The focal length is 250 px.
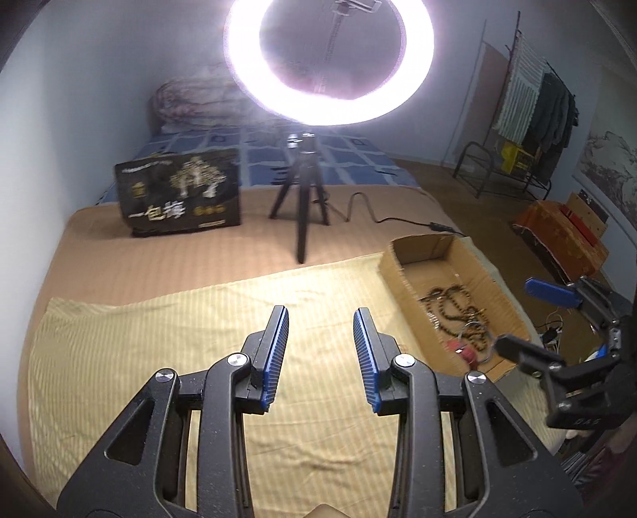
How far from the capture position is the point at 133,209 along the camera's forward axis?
0.341 m

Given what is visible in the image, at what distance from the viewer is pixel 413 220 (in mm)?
555

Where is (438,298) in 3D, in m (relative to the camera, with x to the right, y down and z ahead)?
(0.198, 0.079, 0.370)

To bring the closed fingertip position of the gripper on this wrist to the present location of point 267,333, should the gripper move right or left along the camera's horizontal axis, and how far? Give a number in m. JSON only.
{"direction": "left", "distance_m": 0.020}

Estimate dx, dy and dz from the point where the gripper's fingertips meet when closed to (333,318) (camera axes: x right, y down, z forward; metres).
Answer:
(0.020, 0.058, 0.199)

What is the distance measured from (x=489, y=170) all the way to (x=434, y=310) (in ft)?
5.499

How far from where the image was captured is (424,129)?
66.86 inches

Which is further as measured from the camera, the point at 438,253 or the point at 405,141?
the point at 405,141

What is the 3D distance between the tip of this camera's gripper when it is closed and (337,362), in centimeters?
18.5

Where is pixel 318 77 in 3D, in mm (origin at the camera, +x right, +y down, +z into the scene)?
(0, -226, 262)

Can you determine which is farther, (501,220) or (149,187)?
(501,220)

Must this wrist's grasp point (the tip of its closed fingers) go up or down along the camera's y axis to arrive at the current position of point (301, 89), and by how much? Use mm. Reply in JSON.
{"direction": "up", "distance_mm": 247}

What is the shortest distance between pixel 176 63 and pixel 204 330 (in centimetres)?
113.4

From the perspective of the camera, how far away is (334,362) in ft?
0.922

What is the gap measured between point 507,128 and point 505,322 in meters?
1.892

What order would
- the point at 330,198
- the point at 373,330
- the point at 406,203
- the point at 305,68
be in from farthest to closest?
the point at 406,203 → the point at 330,198 → the point at 305,68 → the point at 373,330

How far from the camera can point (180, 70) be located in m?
0.688

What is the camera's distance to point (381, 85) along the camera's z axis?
259 millimetres

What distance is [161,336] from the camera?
0.260 meters

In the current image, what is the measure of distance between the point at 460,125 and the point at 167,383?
2395 mm

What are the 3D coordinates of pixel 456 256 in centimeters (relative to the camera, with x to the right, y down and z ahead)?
(26.1, 1.1, 41.6)

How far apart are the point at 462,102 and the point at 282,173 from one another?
74.85 inches

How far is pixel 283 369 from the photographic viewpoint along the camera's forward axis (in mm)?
265

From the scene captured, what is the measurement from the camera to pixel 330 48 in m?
0.232

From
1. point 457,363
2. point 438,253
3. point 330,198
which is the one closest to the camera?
point 457,363

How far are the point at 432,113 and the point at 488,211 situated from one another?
35.07 inches
